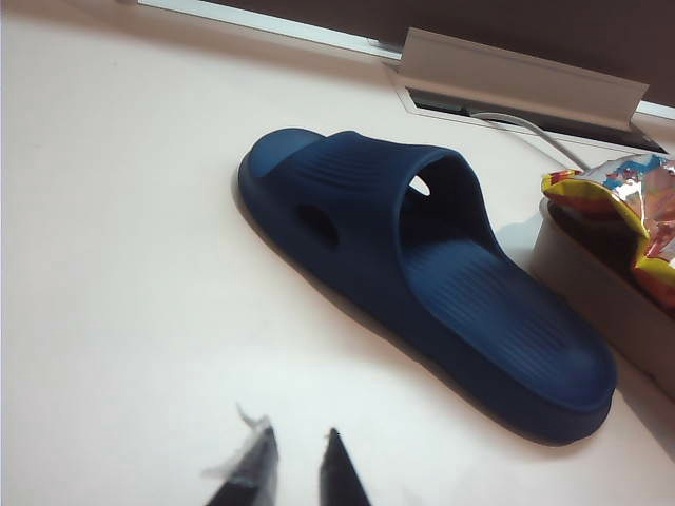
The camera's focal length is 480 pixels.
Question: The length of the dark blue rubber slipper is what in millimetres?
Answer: 266mm.

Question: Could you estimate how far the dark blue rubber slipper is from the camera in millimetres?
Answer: 290mm.

